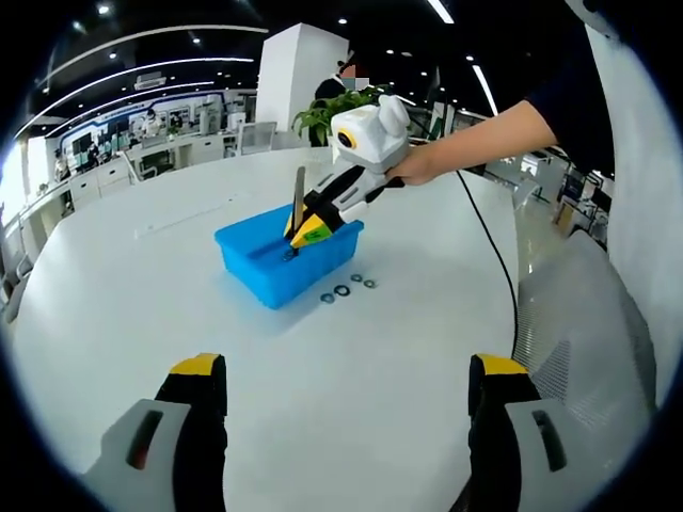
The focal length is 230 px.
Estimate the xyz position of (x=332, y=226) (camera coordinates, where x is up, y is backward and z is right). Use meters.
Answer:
(0.034, -0.250, -0.015)

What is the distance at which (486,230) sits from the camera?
0.493 metres

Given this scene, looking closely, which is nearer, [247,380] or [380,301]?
[247,380]

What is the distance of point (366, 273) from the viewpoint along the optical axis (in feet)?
0.986

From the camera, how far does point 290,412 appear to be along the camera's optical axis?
0.141m

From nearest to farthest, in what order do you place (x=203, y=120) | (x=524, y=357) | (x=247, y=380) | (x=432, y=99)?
(x=247, y=380) < (x=524, y=357) < (x=432, y=99) < (x=203, y=120)

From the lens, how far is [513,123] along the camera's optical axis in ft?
0.603

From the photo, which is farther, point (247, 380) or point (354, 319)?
point (354, 319)

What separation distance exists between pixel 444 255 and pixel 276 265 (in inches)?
10.77

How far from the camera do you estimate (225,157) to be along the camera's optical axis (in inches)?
89.06

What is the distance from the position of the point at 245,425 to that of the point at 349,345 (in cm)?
12.2

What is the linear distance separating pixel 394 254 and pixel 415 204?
287 millimetres

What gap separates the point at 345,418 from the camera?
0.142 meters

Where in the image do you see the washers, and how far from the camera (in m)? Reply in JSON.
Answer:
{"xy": [344, 290], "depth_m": 0.268}

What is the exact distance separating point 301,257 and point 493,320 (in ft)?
0.837

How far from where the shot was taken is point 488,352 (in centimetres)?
20.1

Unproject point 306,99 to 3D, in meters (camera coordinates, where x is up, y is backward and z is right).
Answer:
(2.284, -2.658, -0.567)

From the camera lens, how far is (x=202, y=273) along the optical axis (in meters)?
0.255
